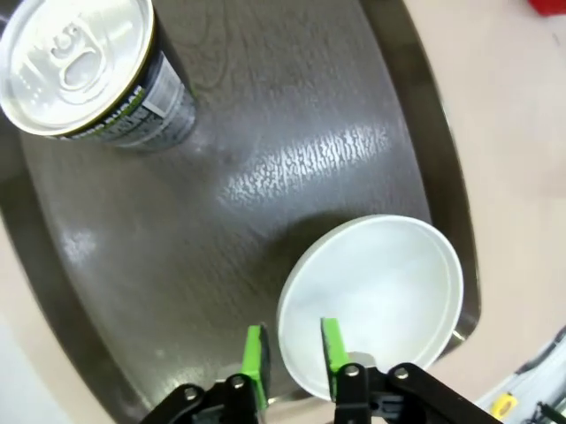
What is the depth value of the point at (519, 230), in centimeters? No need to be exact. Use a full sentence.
The distance between the lens and the point at (519, 230) is 24 cm.
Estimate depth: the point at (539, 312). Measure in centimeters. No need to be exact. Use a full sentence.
Looking through the camera, the point at (539, 312) is about 27 cm away.
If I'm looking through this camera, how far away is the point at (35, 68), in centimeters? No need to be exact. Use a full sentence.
The point at (35, 68) lies at roughly 6 cm from the camera.
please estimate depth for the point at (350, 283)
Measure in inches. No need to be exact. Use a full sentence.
From where the picture was taken, the point at (350, 283) is about 7 in away.
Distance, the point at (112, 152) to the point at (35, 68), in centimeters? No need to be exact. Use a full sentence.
As the crow flies, the point at (112, 152) to the point at (35, 68) is 12 cm.
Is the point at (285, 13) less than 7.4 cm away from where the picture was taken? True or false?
false
